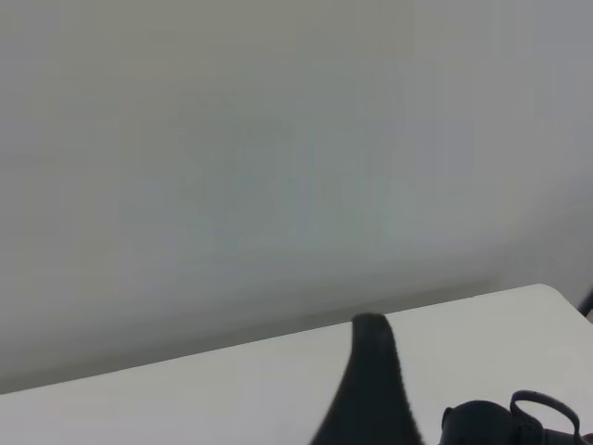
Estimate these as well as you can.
What distance separates point column 353, row 82 from the camera, in inches? Digits only.
23.1
Of point column 445, row 77 and point column 555, row 191, which sits deeper in the scene?
point column 555, row 191
Can you tell how far point column 75, row 260 is from the camera, in inches? Digits only.
24.1
I want to know how far point column 359, row 115 is from the camera. Give it in inches. Digits only.
24.3
What's the depth to point column 213, row 345, in inches? Digits only.
31.1
